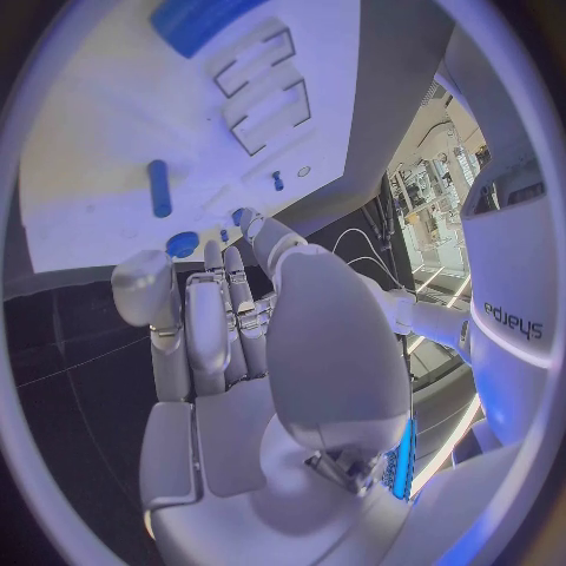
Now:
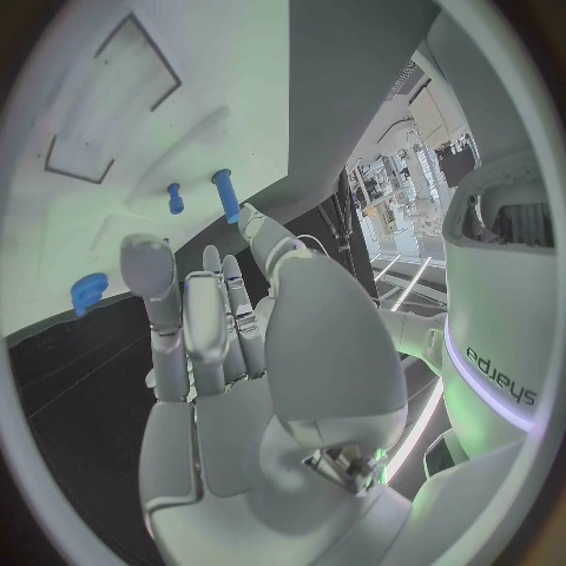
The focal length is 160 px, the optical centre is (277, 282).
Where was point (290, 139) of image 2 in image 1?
[347, 149]
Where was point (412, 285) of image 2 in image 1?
[453, 300]
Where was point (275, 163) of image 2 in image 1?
[335, 165]
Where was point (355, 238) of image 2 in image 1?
[397, 241]
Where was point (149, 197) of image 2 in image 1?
[256, 176]
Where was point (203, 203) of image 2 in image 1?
[284, 190]
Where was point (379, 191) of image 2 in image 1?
[421, 197]
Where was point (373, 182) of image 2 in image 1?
[415, 187]
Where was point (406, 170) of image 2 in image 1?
[448, 175]
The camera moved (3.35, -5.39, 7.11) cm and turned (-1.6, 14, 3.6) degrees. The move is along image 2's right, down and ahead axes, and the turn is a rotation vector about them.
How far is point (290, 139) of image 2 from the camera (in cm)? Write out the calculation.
In image 1: (347, 149)
Lens distortion: too large to triangulate
Depth: about 15.7 cm
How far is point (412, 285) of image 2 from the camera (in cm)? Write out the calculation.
In image 1: (453, 300)
Lens distortion: too large to triangulate
Depth: about 288.5 cm
